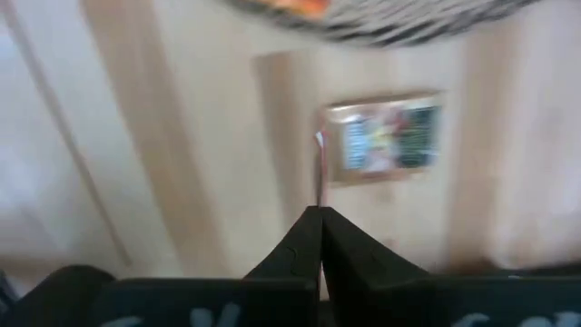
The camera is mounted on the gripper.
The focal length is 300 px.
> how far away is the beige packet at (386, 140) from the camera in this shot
196 millimetres from the camera.
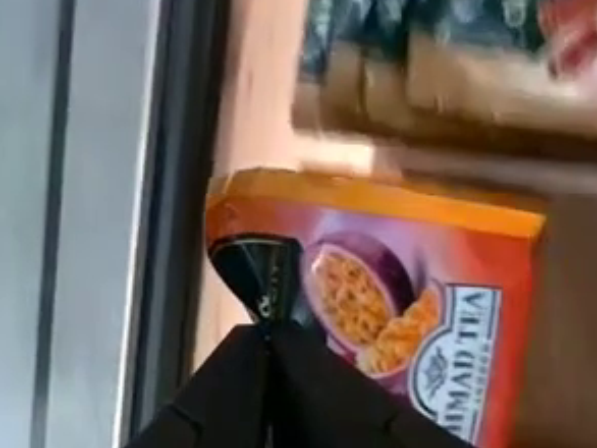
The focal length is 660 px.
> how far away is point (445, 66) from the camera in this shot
126 millimetres from the camera.
